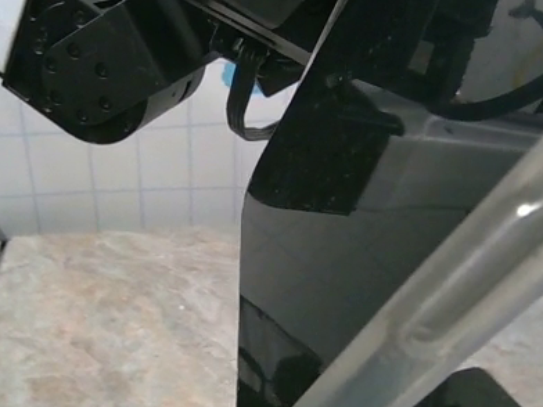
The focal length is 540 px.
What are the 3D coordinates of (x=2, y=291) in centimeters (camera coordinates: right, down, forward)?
(-29.9, 9.8, 59.2)

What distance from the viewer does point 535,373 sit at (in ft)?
1.72

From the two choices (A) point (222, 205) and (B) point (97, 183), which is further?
(A) point (222, 205)

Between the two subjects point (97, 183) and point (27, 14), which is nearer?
point (27, 14)

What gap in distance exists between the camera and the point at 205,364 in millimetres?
507

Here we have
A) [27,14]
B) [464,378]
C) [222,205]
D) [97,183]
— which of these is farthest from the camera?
[222,205]

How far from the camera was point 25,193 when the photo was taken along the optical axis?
739 millimetres

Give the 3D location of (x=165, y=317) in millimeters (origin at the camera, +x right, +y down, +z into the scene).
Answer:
(-112, 121, 568)

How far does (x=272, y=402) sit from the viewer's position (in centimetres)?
7.8

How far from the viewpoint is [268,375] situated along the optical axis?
81mm

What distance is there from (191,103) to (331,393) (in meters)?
0.70

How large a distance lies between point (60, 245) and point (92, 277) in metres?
0.09

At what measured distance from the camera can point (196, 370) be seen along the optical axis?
0.50 meters

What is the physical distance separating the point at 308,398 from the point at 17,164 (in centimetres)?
74.0

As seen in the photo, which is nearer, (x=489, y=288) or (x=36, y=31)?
(x=489, y=288)

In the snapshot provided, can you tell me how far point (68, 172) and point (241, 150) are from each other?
24.0 centimetres

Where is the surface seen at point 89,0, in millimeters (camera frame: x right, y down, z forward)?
(-71, -79, 215)

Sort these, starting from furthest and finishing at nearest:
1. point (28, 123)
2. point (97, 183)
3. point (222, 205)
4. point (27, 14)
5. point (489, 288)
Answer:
point (222, 205) → point (97, 183) → point (28, 123) → point (27, 14) → point (489, 288)

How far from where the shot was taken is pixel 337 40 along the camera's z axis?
99 mm

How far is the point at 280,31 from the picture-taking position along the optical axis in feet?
0.42

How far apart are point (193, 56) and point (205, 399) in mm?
336

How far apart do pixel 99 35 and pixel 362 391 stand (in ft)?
0.61

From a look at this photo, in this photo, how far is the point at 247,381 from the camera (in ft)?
0.28
